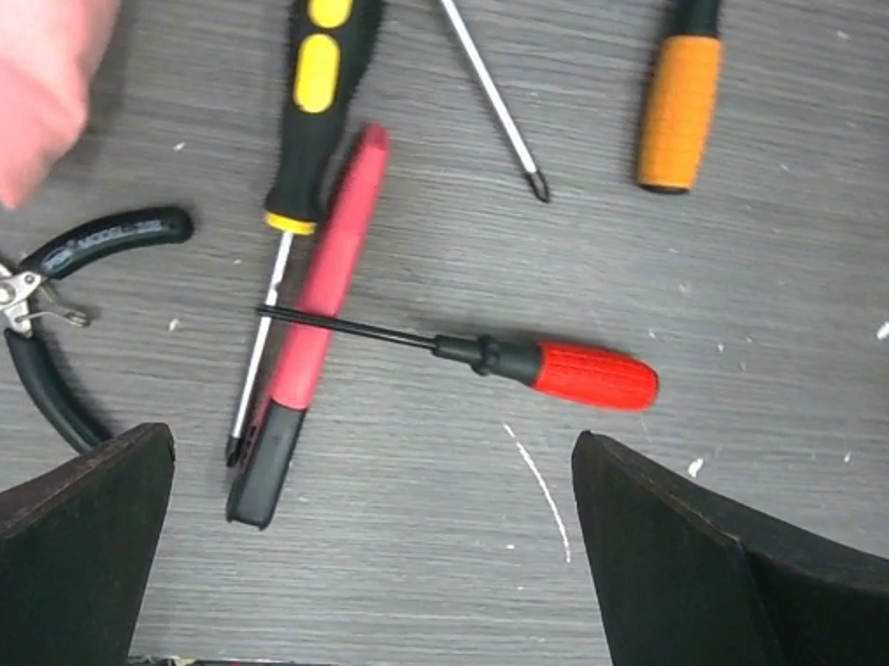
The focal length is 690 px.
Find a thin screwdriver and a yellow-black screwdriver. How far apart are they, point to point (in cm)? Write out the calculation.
Thin screwdriver: at (600, 377), depth ≈ 26.9 cm
Yellow-black screwdriver: at (686, 79), depth ≈ 24.5 cm
Difference across the image ≈ 11.0 cm
Depth difference = 26.9 - 24.5 = 2.4 cm
Distance = sqrt(difference across the image^2 + depth difference^2) = sqrt(11.0^2 + 2.4^2) = 11.3 cm
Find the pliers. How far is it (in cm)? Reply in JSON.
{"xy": [13, 290], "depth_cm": 24.2}
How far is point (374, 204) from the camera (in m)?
0.239
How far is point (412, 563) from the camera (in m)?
0.305
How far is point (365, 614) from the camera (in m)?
0.309
